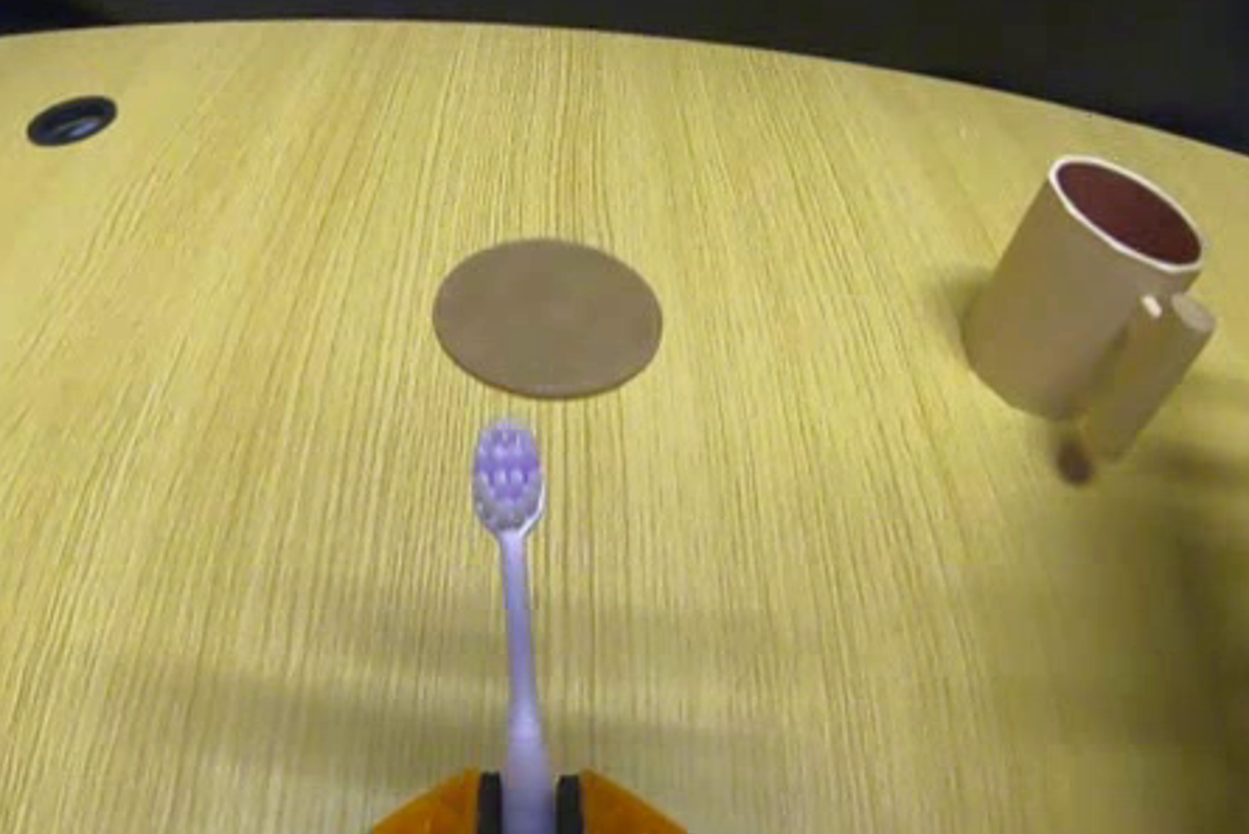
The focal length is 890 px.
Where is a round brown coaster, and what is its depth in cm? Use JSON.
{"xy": [545, 313], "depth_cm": 33.2}
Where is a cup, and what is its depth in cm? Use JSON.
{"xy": [1081, 318], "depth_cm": 28.6}
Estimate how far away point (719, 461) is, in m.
0.30
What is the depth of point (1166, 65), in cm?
46.0
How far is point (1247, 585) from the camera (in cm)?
27.4
